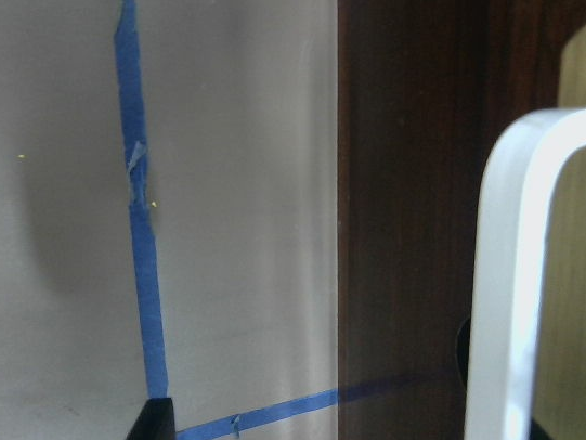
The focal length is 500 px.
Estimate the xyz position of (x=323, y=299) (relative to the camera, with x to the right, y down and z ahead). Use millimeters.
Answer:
(16, 43, 274)

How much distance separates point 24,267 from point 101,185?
47 millimetres

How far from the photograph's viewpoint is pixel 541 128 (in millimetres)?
119

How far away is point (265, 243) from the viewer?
254 mm

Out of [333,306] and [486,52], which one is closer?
[486,52]

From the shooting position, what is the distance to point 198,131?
0.758 feet

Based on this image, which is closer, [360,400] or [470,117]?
[470,117]

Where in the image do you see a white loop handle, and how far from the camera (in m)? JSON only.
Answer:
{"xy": [509, 290], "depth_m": 0.122}

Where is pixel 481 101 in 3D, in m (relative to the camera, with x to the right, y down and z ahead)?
(0.062, -0.039, 0.167)

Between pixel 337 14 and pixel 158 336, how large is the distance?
180mm

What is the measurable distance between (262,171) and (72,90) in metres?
0.091

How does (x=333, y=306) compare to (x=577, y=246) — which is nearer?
(x=577, y=246)

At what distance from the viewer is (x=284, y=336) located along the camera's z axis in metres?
0.267

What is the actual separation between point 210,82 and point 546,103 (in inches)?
5.58

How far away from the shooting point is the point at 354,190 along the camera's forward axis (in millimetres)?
249

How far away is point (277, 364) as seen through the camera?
0.268 m

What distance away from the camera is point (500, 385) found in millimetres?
124

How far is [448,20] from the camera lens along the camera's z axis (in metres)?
0.176
